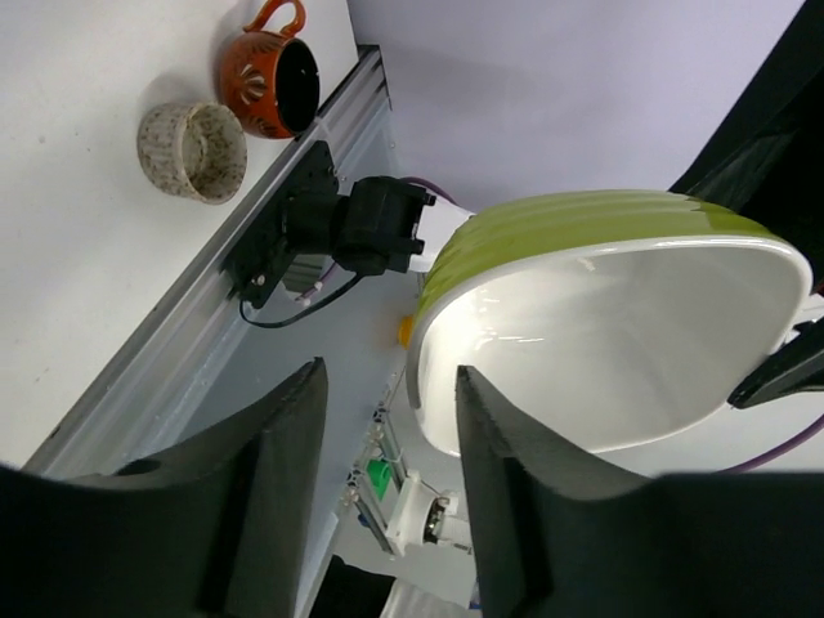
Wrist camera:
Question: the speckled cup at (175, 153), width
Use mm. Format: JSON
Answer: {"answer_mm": 77}

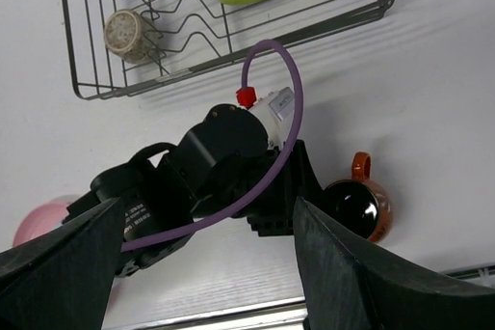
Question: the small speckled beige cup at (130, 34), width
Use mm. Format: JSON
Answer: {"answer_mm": 80}

